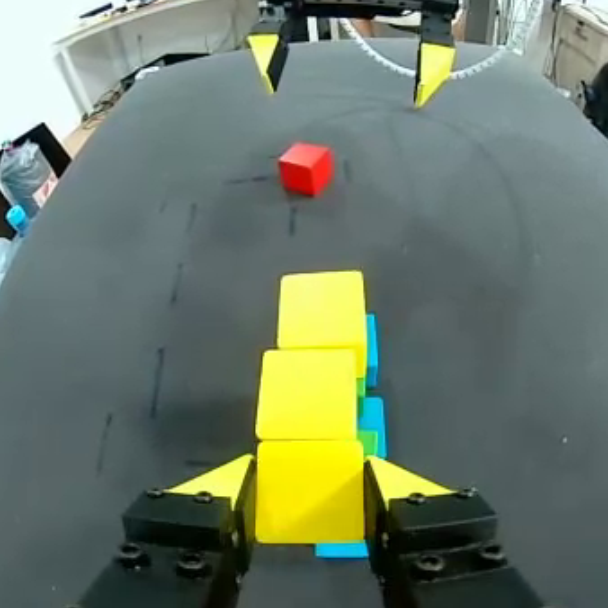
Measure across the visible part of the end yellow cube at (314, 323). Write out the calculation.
True size ~ 3.0 cm
Opposite edges: (277, 323), (366, 323)
Size in the image = 366 - 277 = 89 px
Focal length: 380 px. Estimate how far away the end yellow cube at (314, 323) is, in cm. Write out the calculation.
Distance from the camera = focal length * true size / size in the image = 380 * 3.0 / 89 = 12.8 cm
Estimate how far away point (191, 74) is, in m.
0.493
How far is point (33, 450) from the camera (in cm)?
20.0
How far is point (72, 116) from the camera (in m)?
2.102
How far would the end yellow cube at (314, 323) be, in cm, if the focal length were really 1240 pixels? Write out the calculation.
Distance from the camera = focal length * true size / size in the image = 1240 * 3.0 / 89 = 41.8 cm
